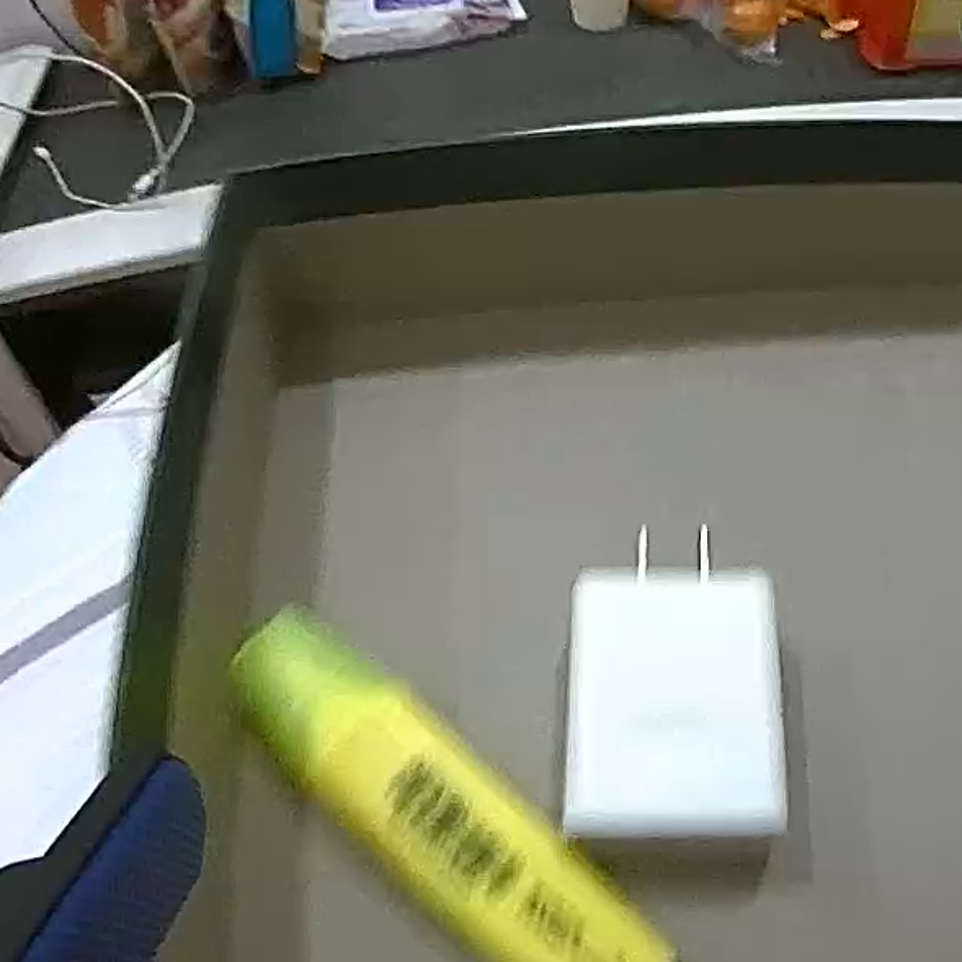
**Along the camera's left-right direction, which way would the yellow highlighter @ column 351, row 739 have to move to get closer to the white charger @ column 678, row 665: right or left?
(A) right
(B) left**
A

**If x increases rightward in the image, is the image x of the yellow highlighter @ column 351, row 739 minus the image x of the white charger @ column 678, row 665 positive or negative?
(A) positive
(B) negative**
B

